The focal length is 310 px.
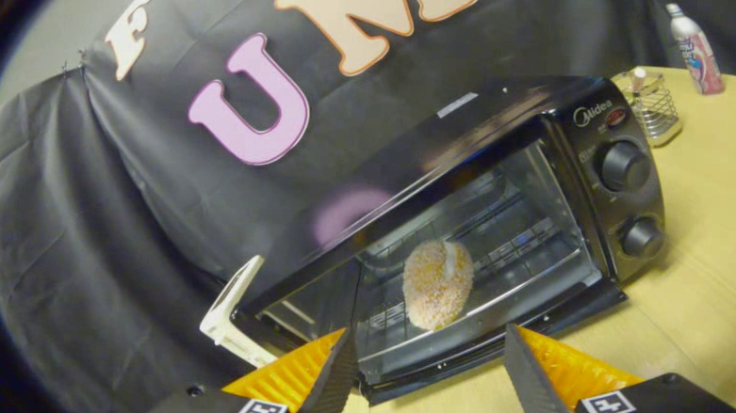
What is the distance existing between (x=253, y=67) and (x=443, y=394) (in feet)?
2.497

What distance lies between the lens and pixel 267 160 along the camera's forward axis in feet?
2.352

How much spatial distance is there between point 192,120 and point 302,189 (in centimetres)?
37.9

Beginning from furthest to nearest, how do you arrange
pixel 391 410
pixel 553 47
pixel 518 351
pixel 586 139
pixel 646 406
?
pixel 553 47 → pixel 391 410 → pixel 586 139 → pixel 518 351 → pixel 646 406

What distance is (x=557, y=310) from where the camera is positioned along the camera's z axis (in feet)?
0.645

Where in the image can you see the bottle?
(695, 52)

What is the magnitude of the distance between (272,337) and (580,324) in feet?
0.844

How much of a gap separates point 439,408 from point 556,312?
14.4 centimetres

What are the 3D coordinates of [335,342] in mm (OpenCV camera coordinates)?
(-18, 71, 129)

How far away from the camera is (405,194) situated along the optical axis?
172 millimetres

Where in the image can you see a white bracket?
(222, 310)

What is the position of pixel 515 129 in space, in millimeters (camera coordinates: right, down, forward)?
(76, -48, 145)

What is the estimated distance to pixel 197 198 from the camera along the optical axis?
0.787 metres

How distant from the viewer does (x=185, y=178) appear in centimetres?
76.6

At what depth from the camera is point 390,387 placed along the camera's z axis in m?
0.245

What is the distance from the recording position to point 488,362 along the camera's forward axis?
0.747 ft

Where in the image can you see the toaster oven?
(483,230)

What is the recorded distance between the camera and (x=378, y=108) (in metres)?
0.634

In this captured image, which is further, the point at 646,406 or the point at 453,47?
the point at 453,47

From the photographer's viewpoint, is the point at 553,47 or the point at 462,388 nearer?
the point at 462,388
